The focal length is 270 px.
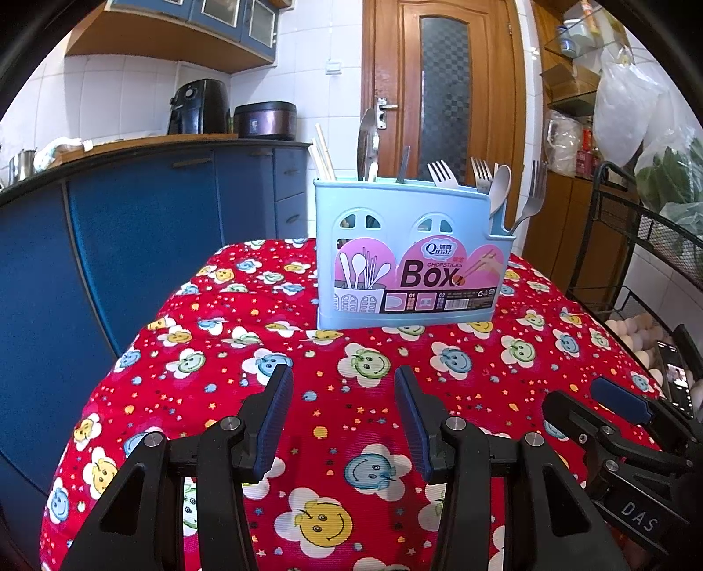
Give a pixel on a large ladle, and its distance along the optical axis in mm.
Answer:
[367,141], 219 mm

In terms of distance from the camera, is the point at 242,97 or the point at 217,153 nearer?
the point at 217,153

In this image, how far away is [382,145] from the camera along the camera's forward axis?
1204mm

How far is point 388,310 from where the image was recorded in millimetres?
240

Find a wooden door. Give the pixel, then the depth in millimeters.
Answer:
(444, 101), 1018 millimeters

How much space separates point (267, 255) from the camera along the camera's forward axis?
1.371ft

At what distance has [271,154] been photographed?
94.2 cm

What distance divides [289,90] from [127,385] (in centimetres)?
155.2

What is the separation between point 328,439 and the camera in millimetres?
154

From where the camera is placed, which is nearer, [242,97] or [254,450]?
[254,450]

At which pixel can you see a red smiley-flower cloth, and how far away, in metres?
(352, 365), 0.201 metres

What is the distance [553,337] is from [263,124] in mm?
1259

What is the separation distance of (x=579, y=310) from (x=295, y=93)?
1.54 m

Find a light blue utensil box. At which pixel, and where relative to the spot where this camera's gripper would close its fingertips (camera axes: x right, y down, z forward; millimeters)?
(409, 259), offset (51, -68, 83)

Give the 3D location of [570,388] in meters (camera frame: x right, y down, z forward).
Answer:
(0.199, 0.077, 0.171)

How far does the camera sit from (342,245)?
0.21 m

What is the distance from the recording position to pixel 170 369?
0.19m

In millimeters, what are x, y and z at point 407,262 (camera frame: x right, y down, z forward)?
(49, -32, 215)

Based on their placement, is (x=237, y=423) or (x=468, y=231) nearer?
(x=237, y=423)

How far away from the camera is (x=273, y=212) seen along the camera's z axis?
1.07 meters

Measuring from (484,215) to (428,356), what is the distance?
0.13 m

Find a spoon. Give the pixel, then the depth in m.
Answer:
(500, 185), 0.231 m
